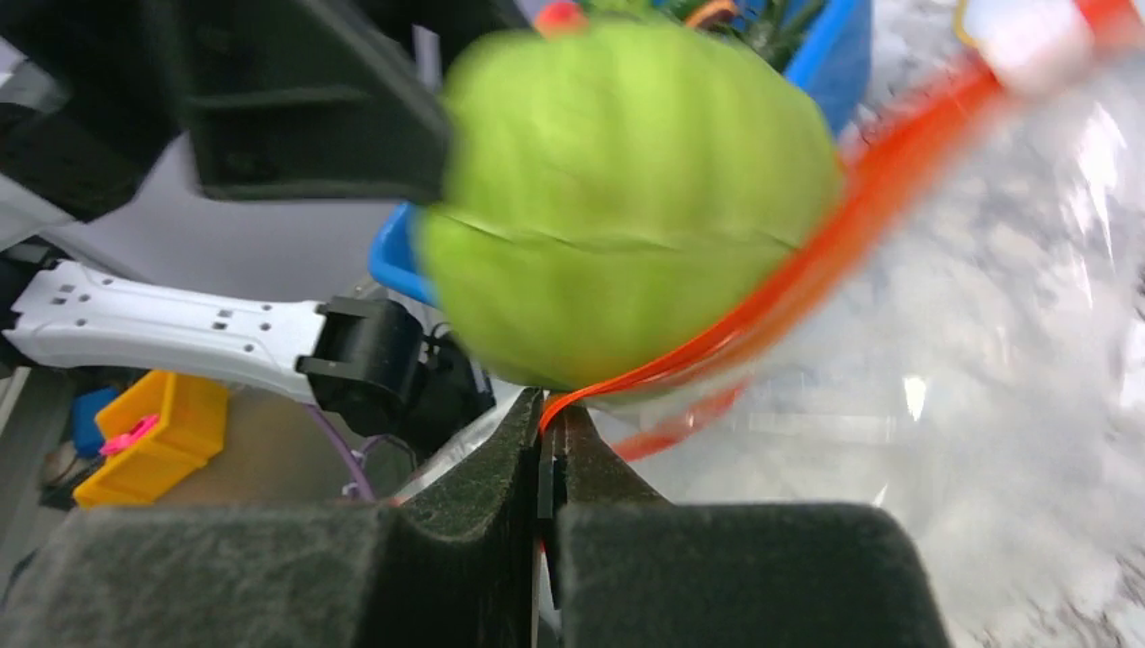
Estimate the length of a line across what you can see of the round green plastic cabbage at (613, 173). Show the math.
Real size: about 6.9 cm
Endpoints: (549, 41), (692, 337)
Apparent size = sqrt((692 - 549)^2 + (337 - 41)^2) = 329 px
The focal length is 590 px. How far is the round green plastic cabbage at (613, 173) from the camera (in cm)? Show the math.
Distance = focal length * real size / apparent size = 590 * 6.9 / 329 = 12.4 cm
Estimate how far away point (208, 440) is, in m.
0.672
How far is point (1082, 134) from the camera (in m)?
0.374
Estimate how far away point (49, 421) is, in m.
2.207
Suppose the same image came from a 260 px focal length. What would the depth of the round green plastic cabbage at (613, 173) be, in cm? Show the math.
Distance = focal length * real size / apparent size = 260 * 6.9 / 329 = 5.5 cm
